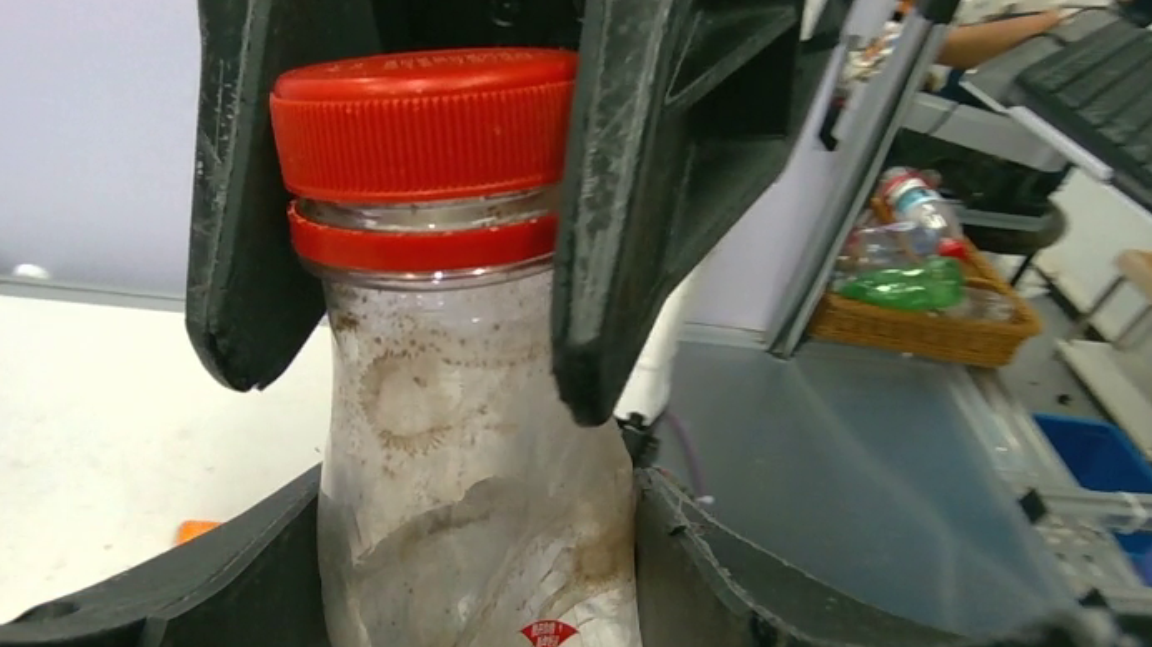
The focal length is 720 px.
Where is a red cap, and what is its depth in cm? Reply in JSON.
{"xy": [428, 123], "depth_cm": 7.6}
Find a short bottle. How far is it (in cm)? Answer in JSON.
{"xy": [476, 489], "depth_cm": 10.2}
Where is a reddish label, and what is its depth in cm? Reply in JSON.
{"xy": [546, 631], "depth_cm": 11.3}
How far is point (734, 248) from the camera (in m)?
0.830
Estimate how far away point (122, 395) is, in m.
0.721
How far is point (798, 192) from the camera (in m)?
0.782
